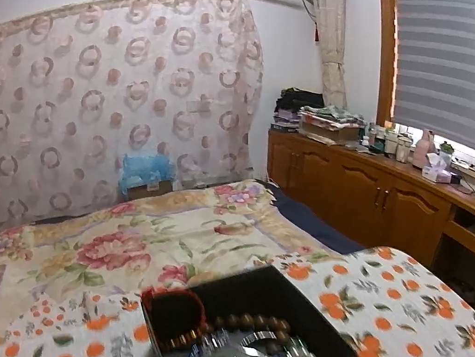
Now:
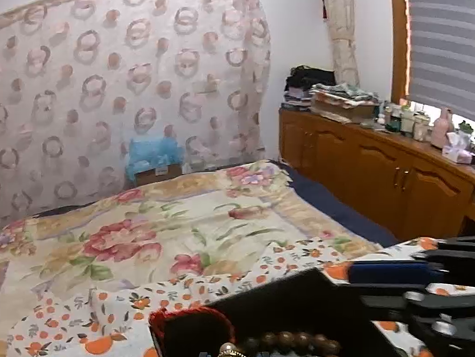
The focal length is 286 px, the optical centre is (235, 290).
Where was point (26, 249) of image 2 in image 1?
[23, 254]
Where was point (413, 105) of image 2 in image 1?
[397, 127]
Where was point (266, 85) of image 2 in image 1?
[257, 106]
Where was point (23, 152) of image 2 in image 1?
[21, 161]
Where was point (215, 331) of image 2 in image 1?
[190, 309]
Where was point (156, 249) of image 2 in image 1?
[145, 260]
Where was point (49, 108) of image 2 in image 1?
[49, 119]
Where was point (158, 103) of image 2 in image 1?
[153, 121]
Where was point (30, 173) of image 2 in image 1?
[28, 182]
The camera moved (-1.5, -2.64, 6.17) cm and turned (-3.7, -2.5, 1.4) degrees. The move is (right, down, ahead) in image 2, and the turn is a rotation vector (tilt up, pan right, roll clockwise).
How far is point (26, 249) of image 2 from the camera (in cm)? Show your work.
In image 1: (23, 254)
Lens distortion: too large to triangulate
Depth by eye ~ 86.9 cm
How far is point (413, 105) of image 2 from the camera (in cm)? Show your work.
In image 1: (397, 127)
Lens distortion: too large to triangulate
Depth by eye ~ 128.8 cm
